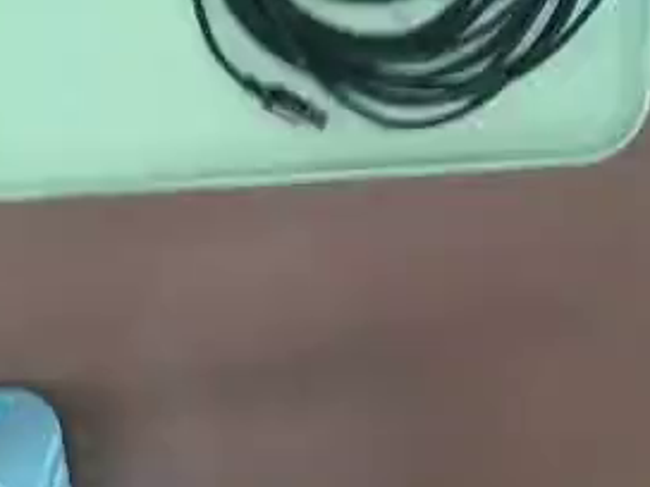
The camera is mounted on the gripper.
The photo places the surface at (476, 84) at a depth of 48.4 centimetres.
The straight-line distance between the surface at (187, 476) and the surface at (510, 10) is 31.4 centimetres.
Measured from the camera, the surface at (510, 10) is 47.9 centimetres away.
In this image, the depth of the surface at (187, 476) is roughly 54.2 centimetres.
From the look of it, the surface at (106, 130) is 49.6 centimetres from the camera.
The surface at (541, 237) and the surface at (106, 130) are 24.3 centimetres apart.
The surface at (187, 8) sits 48.5 centimetres from the camera.
